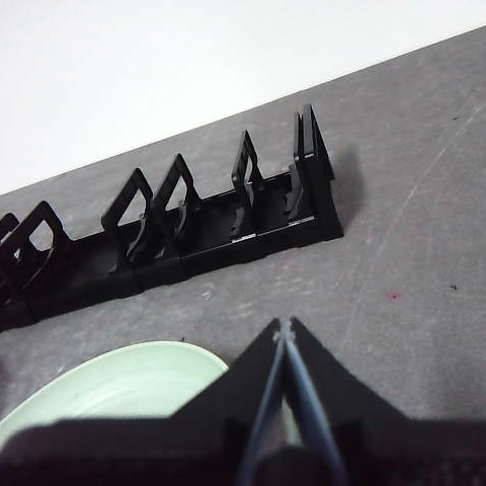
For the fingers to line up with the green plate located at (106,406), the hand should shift 12.0 cm left.
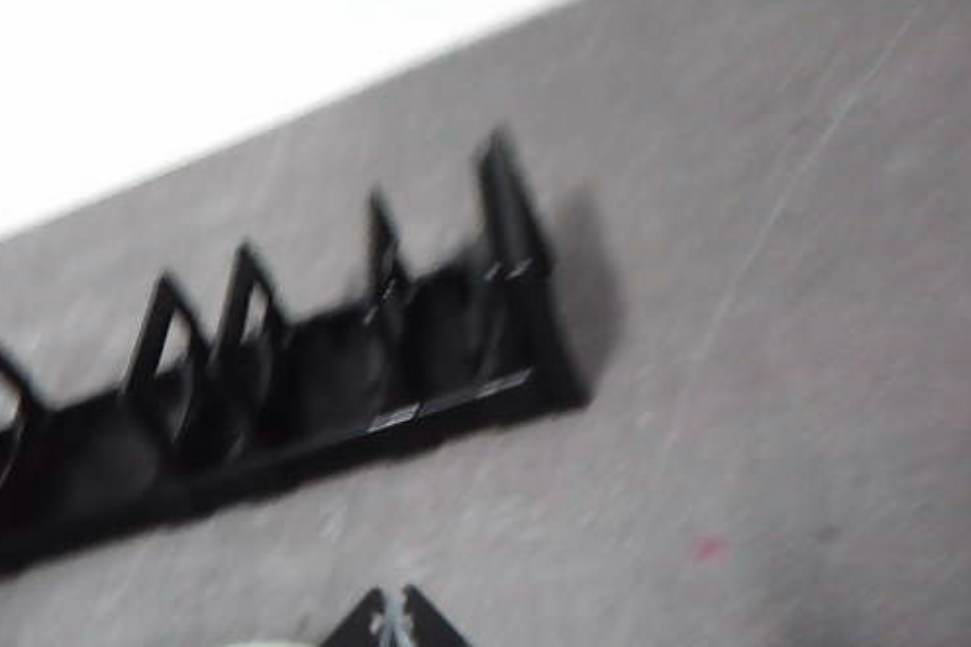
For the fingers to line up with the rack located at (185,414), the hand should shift 10.5 cm left.
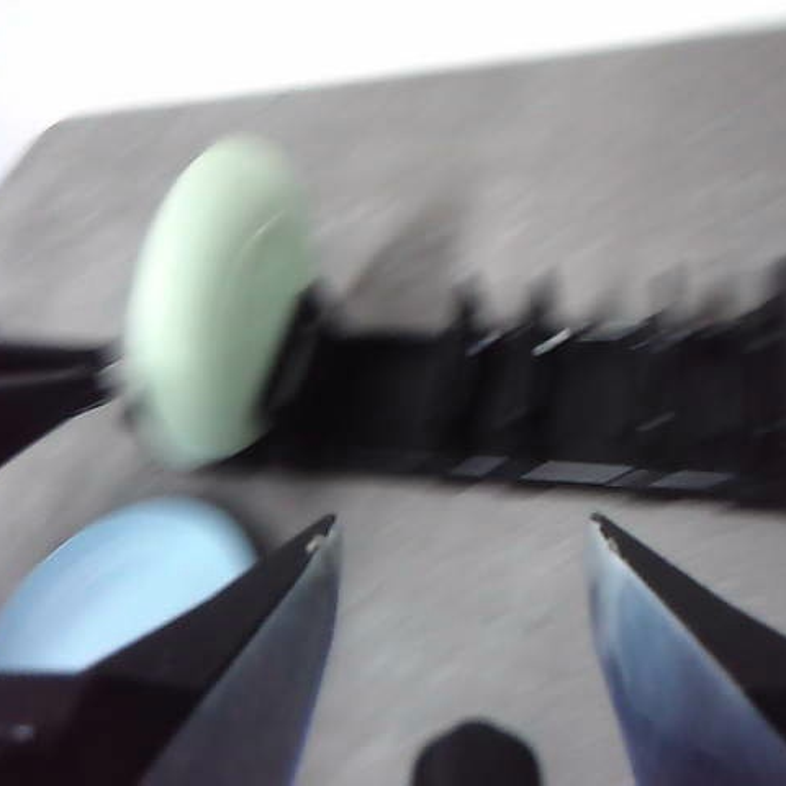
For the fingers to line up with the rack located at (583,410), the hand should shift 7.3 cm right.
